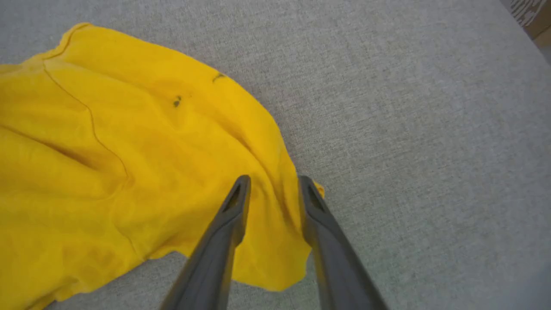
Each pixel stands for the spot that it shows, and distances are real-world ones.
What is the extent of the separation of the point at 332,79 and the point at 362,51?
32 mm

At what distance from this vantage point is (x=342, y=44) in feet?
0.485

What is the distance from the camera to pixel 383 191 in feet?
0.413

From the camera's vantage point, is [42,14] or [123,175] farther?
[42,14]

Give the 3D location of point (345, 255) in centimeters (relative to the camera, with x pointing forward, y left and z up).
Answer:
(6.2, -2.1, -3.0)

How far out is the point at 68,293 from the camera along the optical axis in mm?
116

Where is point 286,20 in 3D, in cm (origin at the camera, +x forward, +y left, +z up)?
(15.4, -1.0, 9.8)

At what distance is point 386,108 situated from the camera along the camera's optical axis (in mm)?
136

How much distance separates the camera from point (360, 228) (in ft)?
0.402

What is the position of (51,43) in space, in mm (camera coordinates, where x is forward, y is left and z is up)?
(157, 175, 87)

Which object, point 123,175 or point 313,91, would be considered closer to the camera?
point 123,175

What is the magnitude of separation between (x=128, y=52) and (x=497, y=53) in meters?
0.261

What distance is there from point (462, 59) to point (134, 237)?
24.0 centimetres

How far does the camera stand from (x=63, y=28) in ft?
0.531

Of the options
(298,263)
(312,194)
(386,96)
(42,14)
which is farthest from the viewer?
(42,14)

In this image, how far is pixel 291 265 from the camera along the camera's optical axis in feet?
0.366

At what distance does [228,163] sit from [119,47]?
106 millimetres

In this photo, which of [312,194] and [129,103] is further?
[129,103]

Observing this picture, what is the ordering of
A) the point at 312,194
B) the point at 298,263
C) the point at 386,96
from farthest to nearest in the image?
the point at 386,96
the point at 298,263
the point at 312,194

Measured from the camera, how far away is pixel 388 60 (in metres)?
0.145

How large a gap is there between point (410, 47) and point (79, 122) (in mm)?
221

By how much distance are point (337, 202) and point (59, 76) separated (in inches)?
7.25

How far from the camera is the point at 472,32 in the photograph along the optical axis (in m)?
0.154
